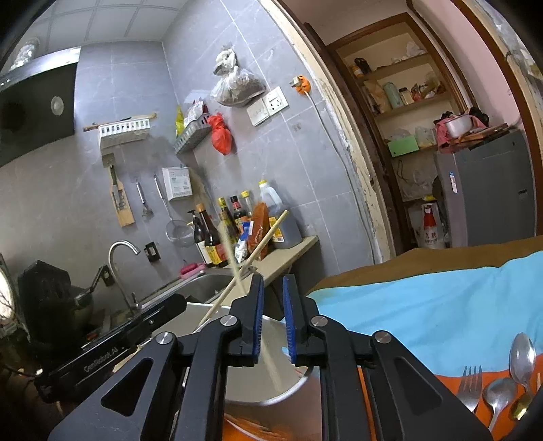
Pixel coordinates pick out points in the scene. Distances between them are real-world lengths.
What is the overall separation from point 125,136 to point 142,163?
164 mm

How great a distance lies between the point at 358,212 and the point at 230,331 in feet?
2.061

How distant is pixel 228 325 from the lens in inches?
2.97

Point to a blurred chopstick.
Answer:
[230, 251]

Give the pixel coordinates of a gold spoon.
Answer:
(521, 409)

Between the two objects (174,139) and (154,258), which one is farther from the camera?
(174,139)

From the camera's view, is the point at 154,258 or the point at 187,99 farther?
the point at 187,99

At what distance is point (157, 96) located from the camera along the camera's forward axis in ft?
2.934

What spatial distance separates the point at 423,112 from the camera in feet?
3.944

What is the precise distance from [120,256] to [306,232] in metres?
0.764

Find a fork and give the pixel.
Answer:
(470, 386)

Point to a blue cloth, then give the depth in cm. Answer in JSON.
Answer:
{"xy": [423, 305], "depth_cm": 18.9}

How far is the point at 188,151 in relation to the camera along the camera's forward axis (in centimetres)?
100.7

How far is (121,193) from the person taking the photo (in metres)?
0.732

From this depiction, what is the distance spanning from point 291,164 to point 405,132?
4.548 feet

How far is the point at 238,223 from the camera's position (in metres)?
0.885

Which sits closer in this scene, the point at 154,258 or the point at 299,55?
the point at 299,55

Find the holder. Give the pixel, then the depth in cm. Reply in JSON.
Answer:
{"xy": [298, 386], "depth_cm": 6.7}

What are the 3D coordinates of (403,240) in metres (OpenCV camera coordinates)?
(1.186, 0.118, 1.571)

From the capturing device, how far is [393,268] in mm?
287

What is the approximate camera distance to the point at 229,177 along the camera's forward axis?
92.0 cm

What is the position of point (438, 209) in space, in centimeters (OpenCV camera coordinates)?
(125.9, -13.1, 117.7)
